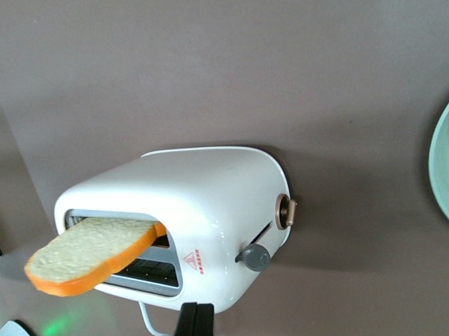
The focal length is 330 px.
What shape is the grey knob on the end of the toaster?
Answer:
The grey knob is round.
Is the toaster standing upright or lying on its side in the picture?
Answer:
Lying on its side
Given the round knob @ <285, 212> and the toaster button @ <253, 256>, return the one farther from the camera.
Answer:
the round knob
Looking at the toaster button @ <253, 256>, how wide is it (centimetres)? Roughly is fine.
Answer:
around 2 centimetres
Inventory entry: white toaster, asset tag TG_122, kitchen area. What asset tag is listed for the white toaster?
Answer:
TG_122
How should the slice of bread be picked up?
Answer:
Grip it gently by the crust so that it doesn't get squashed.
